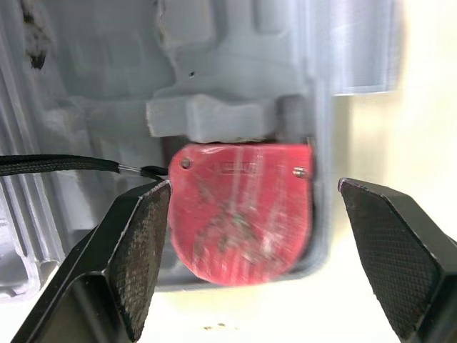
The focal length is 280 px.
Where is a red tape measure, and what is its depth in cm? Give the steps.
Location: (239, 214)
Edge pixels: (240, 143), (240, 285)
Size in the image = 285 − 143 = 142 px
True size ≈ 5.7 cm
Distance from the camera = focal length × true size ÷ size in the image = 280 × 5.7 ÷ 142 = 11.2 cm
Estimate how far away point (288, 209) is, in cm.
11.2
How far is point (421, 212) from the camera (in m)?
0.068
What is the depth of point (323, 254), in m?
0.127
